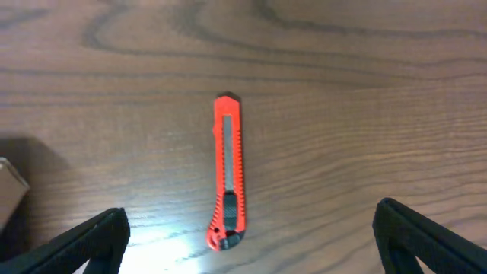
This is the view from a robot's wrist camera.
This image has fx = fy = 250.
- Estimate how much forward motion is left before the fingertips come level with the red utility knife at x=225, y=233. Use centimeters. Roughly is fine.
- 11 centimeters
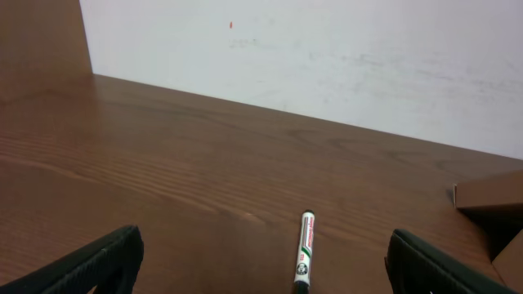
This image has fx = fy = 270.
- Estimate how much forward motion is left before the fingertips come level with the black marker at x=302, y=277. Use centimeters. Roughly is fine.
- 10 centimeters
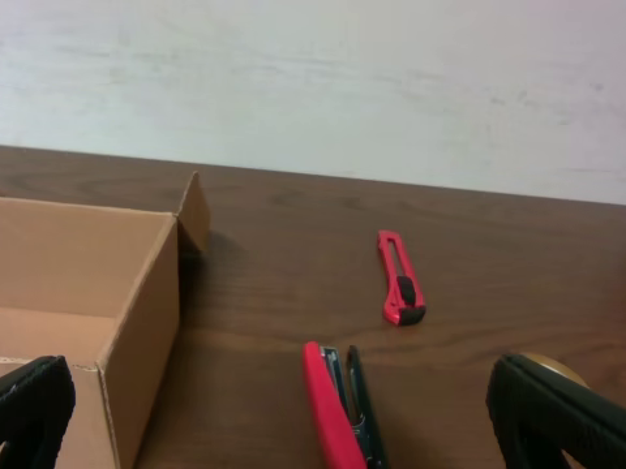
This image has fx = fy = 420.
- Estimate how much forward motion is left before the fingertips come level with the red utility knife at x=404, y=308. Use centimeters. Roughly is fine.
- 23 centimeters
